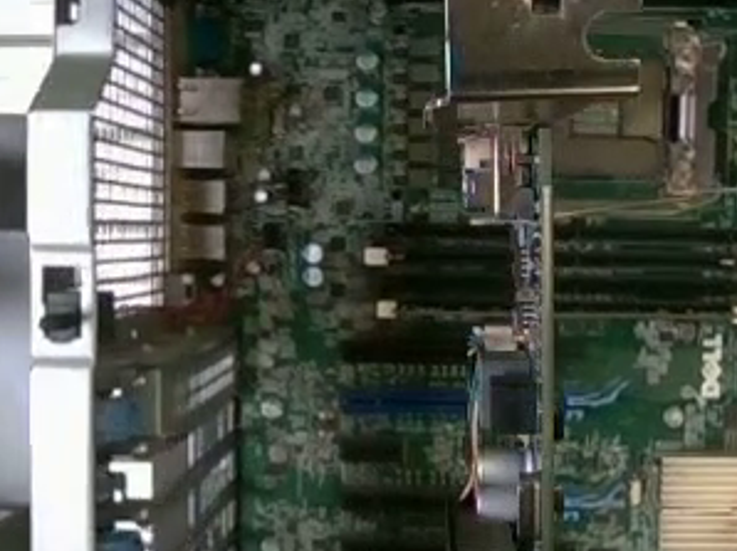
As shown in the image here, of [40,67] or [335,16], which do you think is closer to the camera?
[335,16]

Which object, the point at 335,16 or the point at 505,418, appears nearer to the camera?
the point at 505,418

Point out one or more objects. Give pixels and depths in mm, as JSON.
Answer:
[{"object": "gpu", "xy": [530, 411], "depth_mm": 141}]

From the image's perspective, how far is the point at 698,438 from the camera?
1.271 ft

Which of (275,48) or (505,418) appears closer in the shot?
(505,418)

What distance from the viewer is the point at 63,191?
25.1 centimetres

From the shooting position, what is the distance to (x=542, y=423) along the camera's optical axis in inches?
5.46

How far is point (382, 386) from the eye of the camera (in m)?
0.397

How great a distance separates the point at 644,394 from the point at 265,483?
160mm

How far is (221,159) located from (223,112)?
0.057 ft

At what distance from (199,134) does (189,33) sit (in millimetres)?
45

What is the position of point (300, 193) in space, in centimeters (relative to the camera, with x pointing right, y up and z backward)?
(-2.7, 3.2, -39.2)

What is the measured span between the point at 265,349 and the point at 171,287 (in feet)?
0.173

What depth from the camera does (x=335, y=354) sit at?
0.400 meters

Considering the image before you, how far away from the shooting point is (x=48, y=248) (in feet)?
0.829

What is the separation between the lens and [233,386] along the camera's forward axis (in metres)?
0.392

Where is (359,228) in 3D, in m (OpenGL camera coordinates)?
(-0.003, 0.019, -0.397)

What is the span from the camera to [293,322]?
401mm
